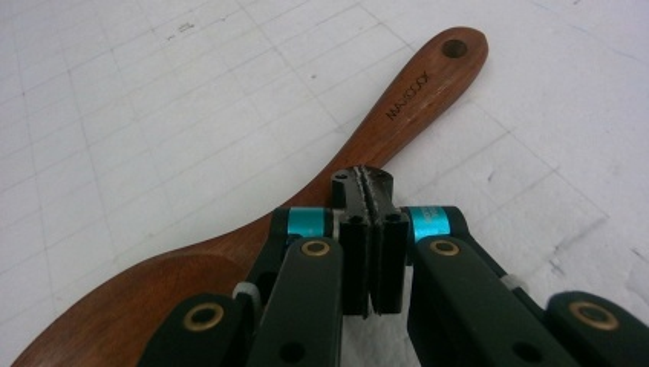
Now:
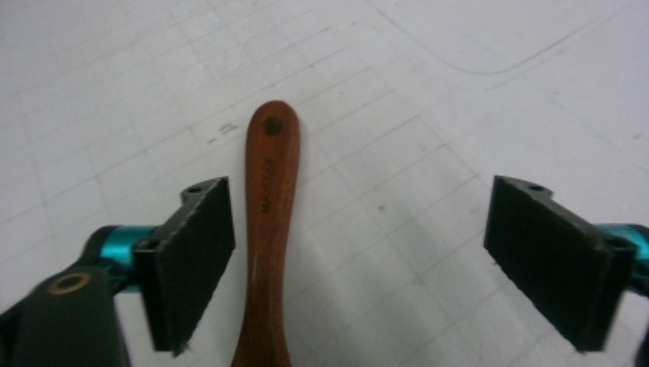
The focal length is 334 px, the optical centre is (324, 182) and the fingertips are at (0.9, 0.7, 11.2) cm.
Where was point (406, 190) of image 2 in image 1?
[339, 61]
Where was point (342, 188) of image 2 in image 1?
[279, 63]
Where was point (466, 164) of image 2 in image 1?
[399, 36]
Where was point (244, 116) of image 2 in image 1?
[200, 18]
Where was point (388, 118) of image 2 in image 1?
[330, 7]
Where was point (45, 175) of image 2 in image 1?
[26, 73]
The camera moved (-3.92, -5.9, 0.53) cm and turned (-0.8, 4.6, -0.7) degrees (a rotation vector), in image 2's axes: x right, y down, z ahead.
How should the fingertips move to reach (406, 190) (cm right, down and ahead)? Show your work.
Match in image 1: (339, 61)
Lens distortion: small
With the camera's turn undone = (339, 61) rotated by (0.8, -4.6, 0.7) degrees = (314, 56)
Disparity in y = 56 - 190 = -134 px
Pixels from centre = 56 - 182 = -126 px
Depth = (focal length × move down - pixels from centre × move ahead) / disparity = (334 × (-5.9) - (-126) × 0.53) / (-134) = (-1970.6 - (-66.78)) / (-134) = -1903.82 / (-134) = 14.2 cm
Right of the camera = (x - centre x) × depth / focal length = (406 - 324) × 14.2 / 334 = 3.5 cm
Down from the camera = (y - centre y) × depth / focal length = (190 - 182) × 14.2 / 334 = 0.3 cm
From the fingertips = (right, down, depth) - fingertips = (3.5, 0.3, 14.2) - (0.9, 0.7, 11.2) = (2.6, -0.4, 3.0) cm
Between the fingers? no
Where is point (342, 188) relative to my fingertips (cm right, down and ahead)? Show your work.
Match in image 1: (279, 63)
Lens distortion: small
With the camera's turn undone = (279, 63) rotated by (0.8, -4.6, 0.7) degrees = (253, 55)
Disparity in y = 55 - 188 = -133 px
Pixels from centre = 55 - 182 = -127 px
Depth = (focal length × move down - pixels from centre × move ahead) / disparity = (334 × (-5.9) - (-127) × 0.53) / (-133) = (-1970.6 - (-67.31)) / (-133) = -1903.29 / (-133) = 14.3 cm
Right of the camera = (x - centre x) × depth / focal length = (342 - 324) × 14.3 / 334 = 0.8 cm
Down from the camera = (y - centre y) × depth / focal length = (188 - 182) × 14.3 / 334 = 0.3 cm
From the fingertips = (right, down, depth) - fingertips = (0.8, 0.3, 14.3) - (0.9, 0.7, 11.2) = (-0.1, -0.4, 3.1) cm
Between the fingers? no
